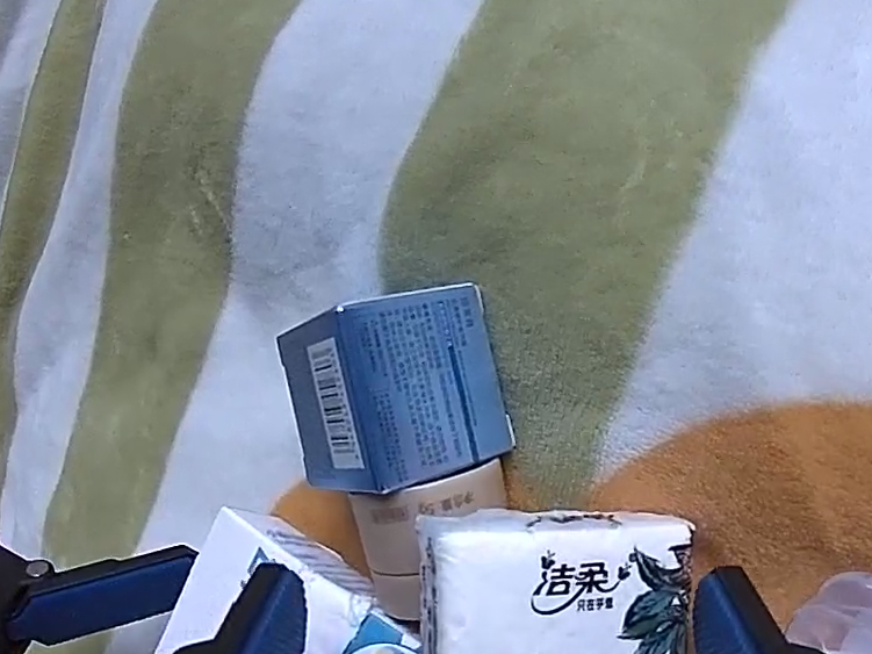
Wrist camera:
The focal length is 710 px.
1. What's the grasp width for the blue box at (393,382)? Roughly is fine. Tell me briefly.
For the blue box at (393,382), the width is 45 millimeters.
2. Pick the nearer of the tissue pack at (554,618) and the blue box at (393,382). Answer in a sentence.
Of the tissue pack at (554,618) and the blue box at (393,382), the one in front from the camera's view is the tissue pack.
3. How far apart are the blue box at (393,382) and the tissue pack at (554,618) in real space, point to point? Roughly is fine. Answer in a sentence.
The real-world distance between the blue box at (393,382) and the tissue pack at (554,618) is approximately 55 millimeters.
